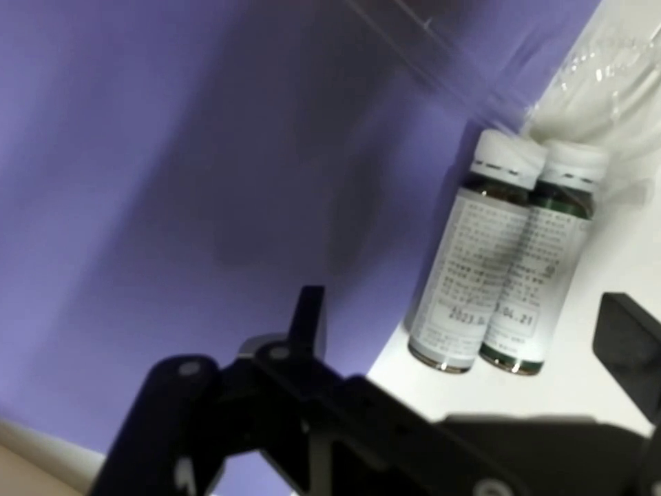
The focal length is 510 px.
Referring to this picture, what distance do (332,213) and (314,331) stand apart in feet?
0.18

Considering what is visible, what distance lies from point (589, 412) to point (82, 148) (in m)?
0.21

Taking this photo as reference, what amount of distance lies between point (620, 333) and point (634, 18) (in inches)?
4.31

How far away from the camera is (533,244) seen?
161 mm

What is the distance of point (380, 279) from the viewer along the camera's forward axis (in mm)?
178

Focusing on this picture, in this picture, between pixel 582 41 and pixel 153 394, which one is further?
pixel 582 41

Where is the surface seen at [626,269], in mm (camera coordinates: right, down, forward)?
(114, 8, 187)

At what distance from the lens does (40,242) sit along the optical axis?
16.4cm

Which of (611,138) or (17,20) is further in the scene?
(611,138)

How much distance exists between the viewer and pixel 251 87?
0.16m

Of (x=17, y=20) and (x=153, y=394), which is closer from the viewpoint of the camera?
(x=153, y=394)

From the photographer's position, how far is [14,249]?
16.4cm

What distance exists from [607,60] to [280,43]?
112 mm

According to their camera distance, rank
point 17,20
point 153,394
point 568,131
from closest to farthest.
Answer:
point 153,394 < point 17,20 < point 568,131

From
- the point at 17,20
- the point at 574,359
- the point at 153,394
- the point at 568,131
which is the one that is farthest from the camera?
the point at 574,359

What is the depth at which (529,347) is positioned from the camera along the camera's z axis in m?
0.17

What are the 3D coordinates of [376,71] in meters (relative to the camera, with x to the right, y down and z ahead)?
(0.015, -0.057, 0.163)

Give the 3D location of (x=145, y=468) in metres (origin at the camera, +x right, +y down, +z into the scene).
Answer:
(-0.029, 0.035, 0.083)

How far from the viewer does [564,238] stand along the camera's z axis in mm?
161

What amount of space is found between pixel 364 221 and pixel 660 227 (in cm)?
11.6

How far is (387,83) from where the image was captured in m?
0.16

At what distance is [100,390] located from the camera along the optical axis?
17.6 cm

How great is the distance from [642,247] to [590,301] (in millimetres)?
29
